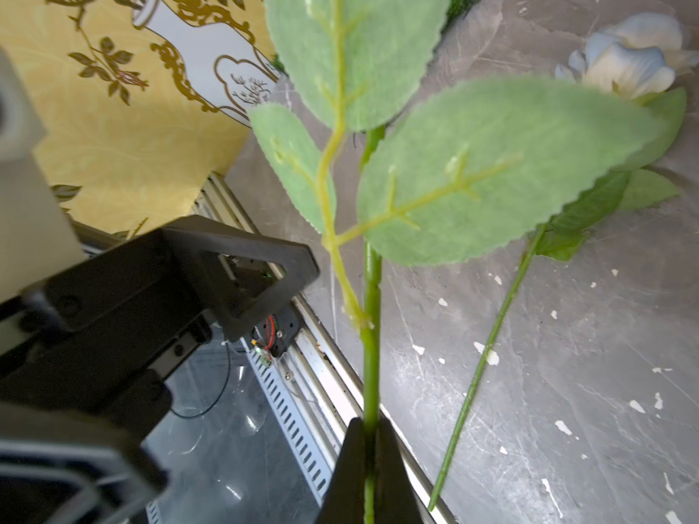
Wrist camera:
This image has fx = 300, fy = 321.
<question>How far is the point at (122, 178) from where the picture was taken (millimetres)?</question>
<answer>Approx. 569 mm</answer>
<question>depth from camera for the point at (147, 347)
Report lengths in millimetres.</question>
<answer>Approx. 148 mm</answer>
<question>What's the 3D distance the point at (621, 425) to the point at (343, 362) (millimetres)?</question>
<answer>Approx. 265 mm</answer>
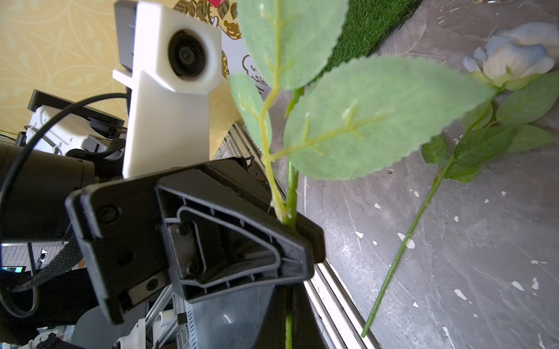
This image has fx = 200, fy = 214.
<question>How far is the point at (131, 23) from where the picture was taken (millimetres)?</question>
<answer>Approx. 97 mm</answer>
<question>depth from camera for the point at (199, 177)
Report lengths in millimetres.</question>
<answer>Approx. 115 mm</answer>
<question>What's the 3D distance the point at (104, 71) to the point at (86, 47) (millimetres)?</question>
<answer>Approx. 49 mm</answer>
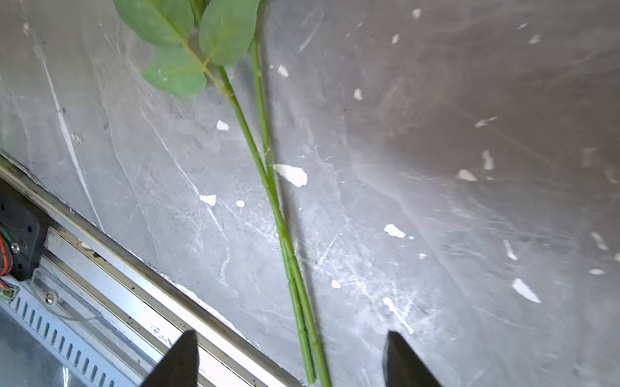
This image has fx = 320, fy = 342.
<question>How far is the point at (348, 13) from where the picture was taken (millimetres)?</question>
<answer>Approx. 201 mm</answer>
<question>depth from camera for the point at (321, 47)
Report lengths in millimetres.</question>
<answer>Approx. 208 mm</answer>
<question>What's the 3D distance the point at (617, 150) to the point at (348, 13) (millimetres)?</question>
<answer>Approx. 164 mm</answer>
